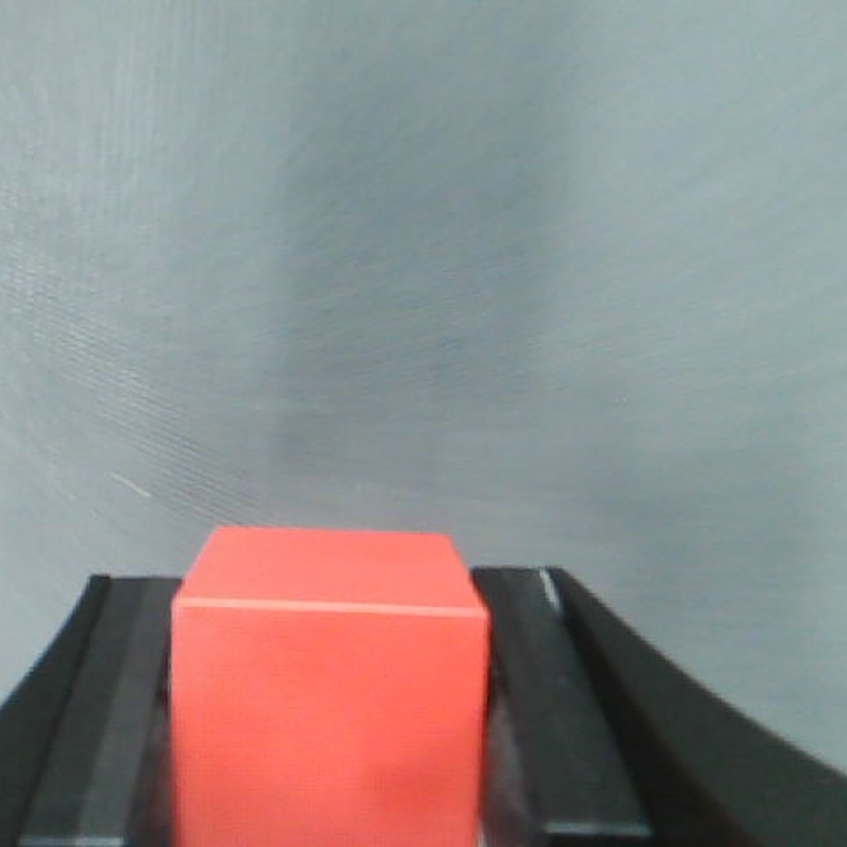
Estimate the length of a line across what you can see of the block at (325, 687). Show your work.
Actual span ≈ 3.5 cm
Edge pixels: (170, 687), (487, 687)
Span in pixels = 487 − 170 = 317 px
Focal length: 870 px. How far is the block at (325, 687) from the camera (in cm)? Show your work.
Distance = focal length × actual span ÷ span in pixels = 870 × 3.5 ÷ 317 = 9.6 cm
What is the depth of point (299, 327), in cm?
19.3
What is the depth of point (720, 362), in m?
0.190
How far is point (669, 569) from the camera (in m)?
0.188
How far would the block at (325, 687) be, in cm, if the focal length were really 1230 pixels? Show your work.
Distance = focal length × actual span ÷ span in pixels = 1230 × 3.5 ÷ 317 = 13.6 cm
